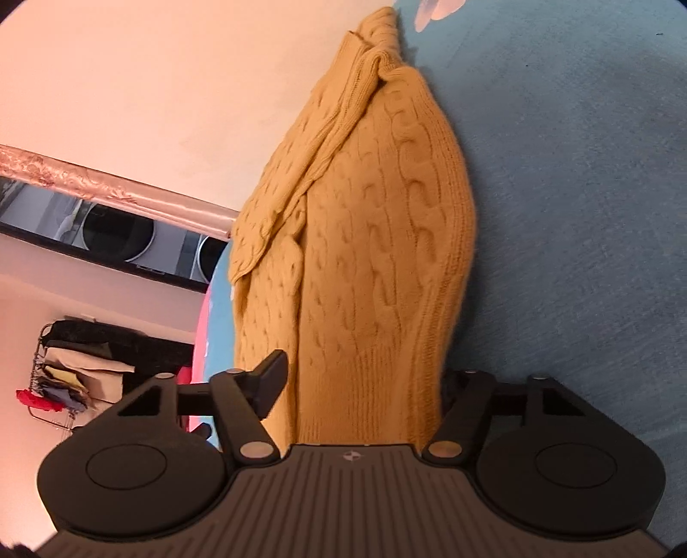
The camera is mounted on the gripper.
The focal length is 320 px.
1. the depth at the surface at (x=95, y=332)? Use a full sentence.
The camera sees the surface at (x=95, y=332) at a depth of 133.7 cm.
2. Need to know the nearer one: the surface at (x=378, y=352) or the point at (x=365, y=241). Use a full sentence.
In the depth comparison of the surface at (x=378, y=352) and the point at (x=365, y=241), the closer one is the surface at (x=378, y=352).
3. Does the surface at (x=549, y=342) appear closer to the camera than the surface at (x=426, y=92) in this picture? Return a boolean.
True
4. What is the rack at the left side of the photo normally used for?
It is normally used for hanging and storing clothes.
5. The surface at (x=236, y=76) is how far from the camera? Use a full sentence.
In camera coordinates, the surface at (x=236, y=76) has a depth of 43.2 cm.
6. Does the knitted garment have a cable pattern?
Yes, the knitted garment has a cable pattern.
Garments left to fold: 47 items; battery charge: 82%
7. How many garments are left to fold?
There are 47 items left to fold.
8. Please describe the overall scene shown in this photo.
A mustard-yellow cable-knit garment lies folded on a blue surface, with a black two-fingered gripper at the bottom of the view. The scene appears tilted, with pale walls beyond the surface. A rack holding clothes and an opening with dark round shapes behind it are visible on the left.
